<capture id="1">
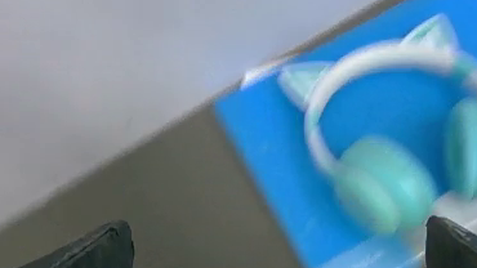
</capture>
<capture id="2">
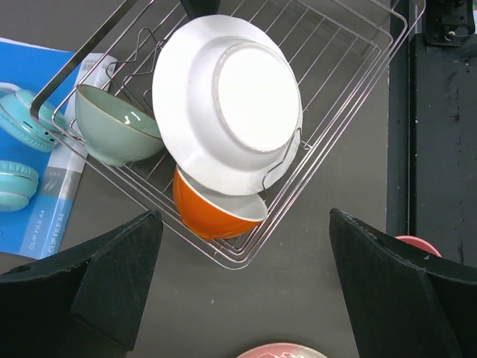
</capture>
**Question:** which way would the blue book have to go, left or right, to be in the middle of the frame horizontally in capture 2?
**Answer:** right

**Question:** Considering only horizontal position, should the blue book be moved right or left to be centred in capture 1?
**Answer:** left

